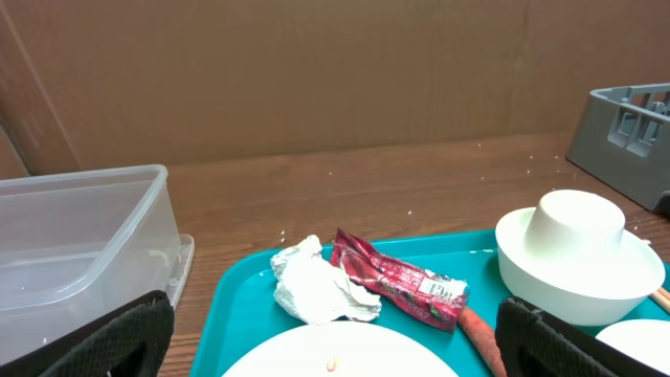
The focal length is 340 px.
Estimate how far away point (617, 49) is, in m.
0.568
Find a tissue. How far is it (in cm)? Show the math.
Location: (317, 294)
Endpoints: (296, 316), (340, 270)
Size in the image = sqrt((340 - 296)^2 + (316 - 270)^2) = 64 px
Physical size ≈ 5.6 cm
Depth = focal length * physical size / size in the image = 340 * 5.6 / 64 = 29.7 cm
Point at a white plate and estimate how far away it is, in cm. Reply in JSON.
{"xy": [375, 351], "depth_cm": 24.8}
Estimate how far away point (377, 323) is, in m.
0.285
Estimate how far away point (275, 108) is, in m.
0.574
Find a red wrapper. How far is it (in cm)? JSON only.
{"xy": [417, 298], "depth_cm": 27.4}
